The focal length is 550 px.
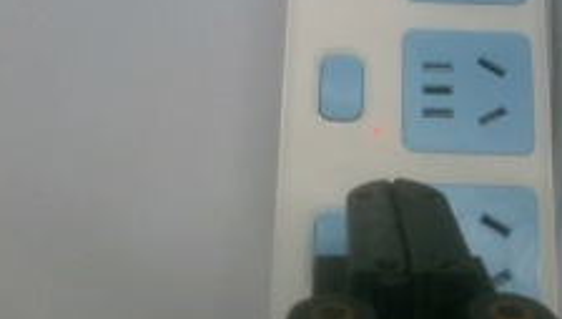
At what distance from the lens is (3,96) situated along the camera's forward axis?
0.612 ft

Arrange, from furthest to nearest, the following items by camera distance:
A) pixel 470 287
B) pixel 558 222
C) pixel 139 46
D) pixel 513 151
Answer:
pixel 139 46
pixel 558 222
pixel 513 151
pixel 470 287

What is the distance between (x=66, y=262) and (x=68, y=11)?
0.272ft

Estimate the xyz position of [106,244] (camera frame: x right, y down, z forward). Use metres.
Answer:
(-0.052, 0.026, 0.171)

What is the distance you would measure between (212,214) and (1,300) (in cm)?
6.7

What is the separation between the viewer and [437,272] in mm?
77

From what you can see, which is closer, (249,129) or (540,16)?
(540,16)

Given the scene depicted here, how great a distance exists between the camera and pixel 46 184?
0.178 metres

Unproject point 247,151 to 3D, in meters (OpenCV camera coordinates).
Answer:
(-0.010, -0.002, 0.173)

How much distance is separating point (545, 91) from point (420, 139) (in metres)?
0.036

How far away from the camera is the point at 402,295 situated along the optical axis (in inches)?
3.06

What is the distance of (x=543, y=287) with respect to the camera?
125 mm

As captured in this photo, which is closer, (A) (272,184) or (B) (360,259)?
(B) (360,259)

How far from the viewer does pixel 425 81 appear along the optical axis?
0.141 meters

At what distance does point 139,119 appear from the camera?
179 mm

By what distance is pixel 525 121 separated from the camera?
13.5cm

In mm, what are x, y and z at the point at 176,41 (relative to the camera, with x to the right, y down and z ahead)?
(-33, -38, 185)

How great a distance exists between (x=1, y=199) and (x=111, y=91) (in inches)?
1.86

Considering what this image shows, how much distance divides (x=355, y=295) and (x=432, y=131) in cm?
7.0

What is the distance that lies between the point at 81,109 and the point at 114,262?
0.050 meters

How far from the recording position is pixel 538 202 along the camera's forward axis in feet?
0.428

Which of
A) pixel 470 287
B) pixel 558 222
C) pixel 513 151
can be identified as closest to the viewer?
pixel 470 287

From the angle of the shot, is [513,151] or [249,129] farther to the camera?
[249,129]
